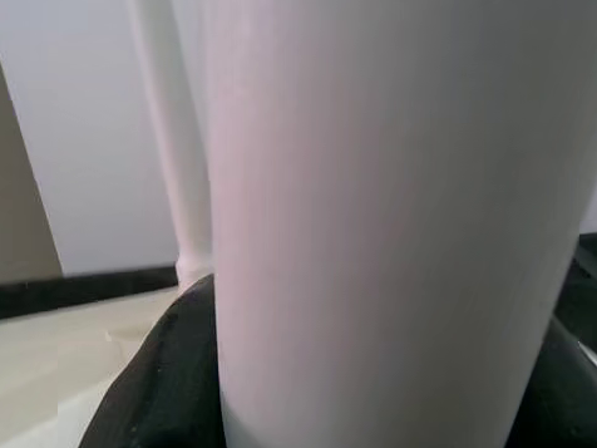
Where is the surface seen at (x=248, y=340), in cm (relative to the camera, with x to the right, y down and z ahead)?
(-0.5, 1.3, 5.5)

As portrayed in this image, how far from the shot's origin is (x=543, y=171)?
5.3 centimetres

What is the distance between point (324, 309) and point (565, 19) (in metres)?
0.035

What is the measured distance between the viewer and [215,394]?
6.1 centimetres

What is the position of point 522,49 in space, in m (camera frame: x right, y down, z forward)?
(0.020, -0.016, 0.047)

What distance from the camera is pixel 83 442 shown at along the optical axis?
58mm

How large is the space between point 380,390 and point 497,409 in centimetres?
1.4

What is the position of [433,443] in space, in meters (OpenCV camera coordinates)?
(0.014, 0.024, 0.054)

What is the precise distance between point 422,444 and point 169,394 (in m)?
0.029

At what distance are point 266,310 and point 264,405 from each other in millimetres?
11

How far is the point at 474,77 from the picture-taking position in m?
0.047

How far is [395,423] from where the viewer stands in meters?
0.053

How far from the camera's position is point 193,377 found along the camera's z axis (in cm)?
6.1

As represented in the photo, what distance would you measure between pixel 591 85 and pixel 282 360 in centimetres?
4.2

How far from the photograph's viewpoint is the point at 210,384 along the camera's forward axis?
6.1cm

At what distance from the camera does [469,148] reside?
4.9cm

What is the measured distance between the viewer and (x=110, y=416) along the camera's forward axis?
57mm
